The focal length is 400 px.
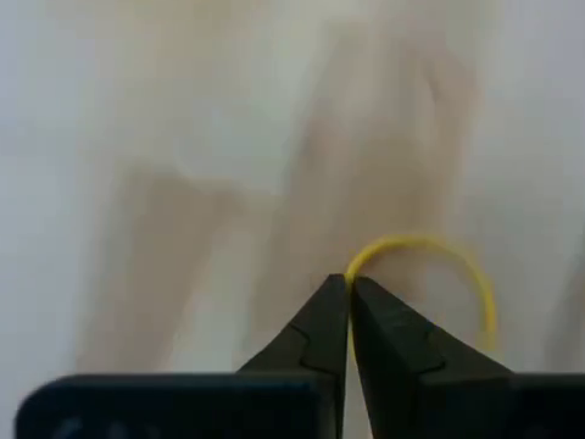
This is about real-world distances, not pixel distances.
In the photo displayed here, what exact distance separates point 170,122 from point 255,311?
5.1cm

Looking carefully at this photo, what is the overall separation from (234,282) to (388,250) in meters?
0.04

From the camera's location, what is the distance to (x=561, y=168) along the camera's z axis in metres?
0.10

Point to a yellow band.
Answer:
[432,274]

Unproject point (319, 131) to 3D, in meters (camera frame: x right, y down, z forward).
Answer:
(0.007, -0.021, 0.094)

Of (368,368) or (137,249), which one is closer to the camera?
(368,368)

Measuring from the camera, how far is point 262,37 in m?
0.10

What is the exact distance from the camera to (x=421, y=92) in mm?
93

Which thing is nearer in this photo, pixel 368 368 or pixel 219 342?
pixel 368 368

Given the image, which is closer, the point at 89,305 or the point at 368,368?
the point at 368,368

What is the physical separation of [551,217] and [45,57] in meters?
0.13

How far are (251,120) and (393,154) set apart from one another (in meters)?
0.04

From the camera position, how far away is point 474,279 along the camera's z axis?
0.10m

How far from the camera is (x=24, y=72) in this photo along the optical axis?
0.318 feet

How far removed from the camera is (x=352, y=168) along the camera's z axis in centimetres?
9.5

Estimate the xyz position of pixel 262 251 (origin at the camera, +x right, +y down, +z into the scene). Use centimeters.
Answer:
(-0.7, 0.8, 9.7)

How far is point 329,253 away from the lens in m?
0.10

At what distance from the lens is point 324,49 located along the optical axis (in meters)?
0.10
